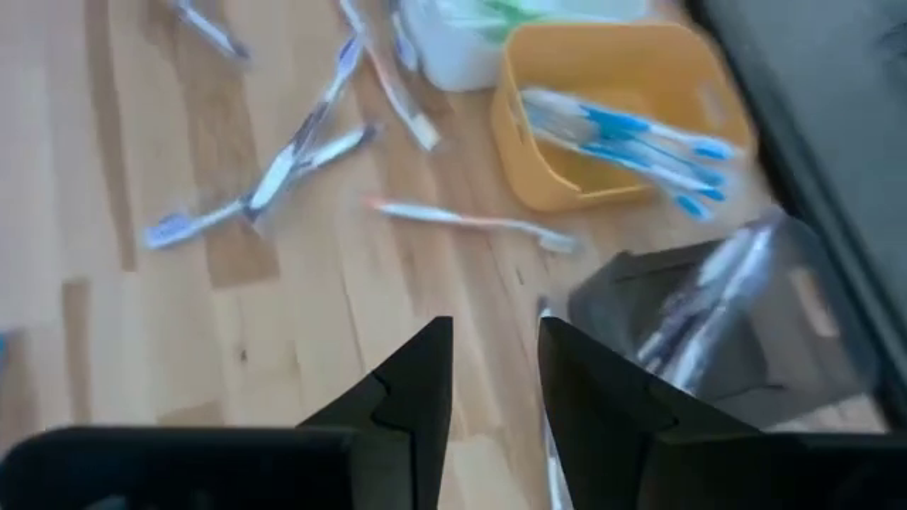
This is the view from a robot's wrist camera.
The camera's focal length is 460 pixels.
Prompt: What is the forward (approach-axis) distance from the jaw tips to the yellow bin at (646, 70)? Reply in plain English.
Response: Around 38.0 centimetres forward.

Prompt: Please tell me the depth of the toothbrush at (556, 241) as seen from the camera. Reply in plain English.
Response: That's 38.4 centimetres.

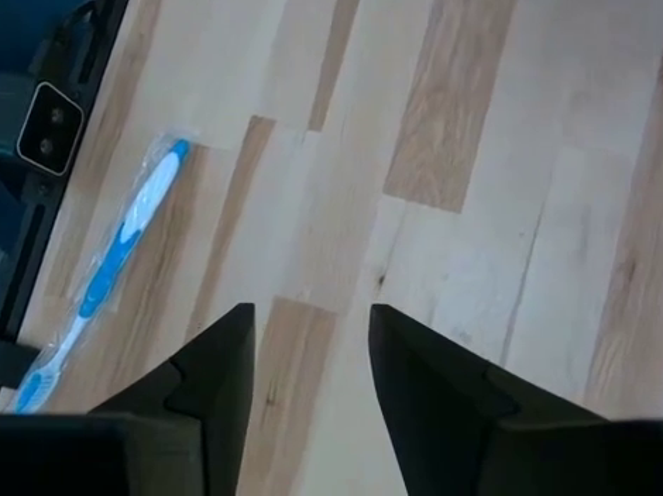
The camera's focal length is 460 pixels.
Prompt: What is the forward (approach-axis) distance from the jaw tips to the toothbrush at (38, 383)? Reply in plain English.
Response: Around 11.8 centimetres forward.

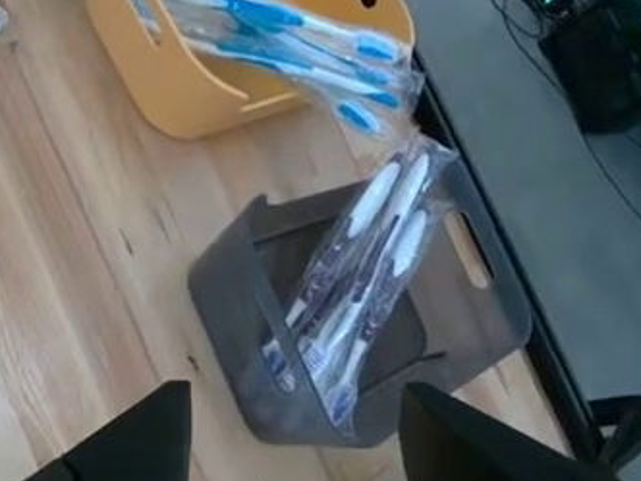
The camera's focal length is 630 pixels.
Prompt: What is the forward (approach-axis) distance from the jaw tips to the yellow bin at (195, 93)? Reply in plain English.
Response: Around 26.1 centimetres forward.

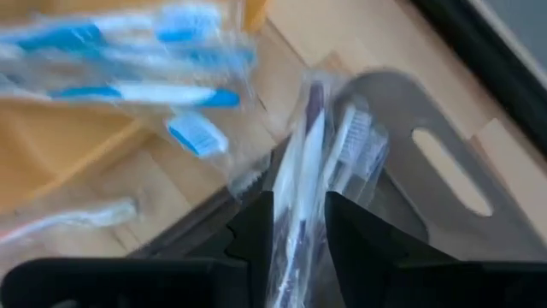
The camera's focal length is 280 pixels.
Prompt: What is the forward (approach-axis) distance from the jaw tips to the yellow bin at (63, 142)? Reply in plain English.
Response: Around 9.4 centimetres forward.

